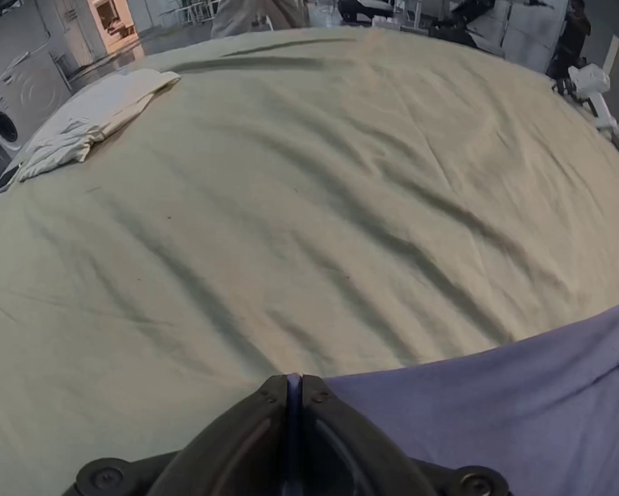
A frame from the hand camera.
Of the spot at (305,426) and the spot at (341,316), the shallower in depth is the spot at (305,426).
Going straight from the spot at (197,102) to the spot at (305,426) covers thirteen inches.
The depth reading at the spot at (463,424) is four inches.
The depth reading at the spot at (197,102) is eleven inches.
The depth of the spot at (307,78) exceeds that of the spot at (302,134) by three inches.
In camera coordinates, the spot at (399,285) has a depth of five inches.
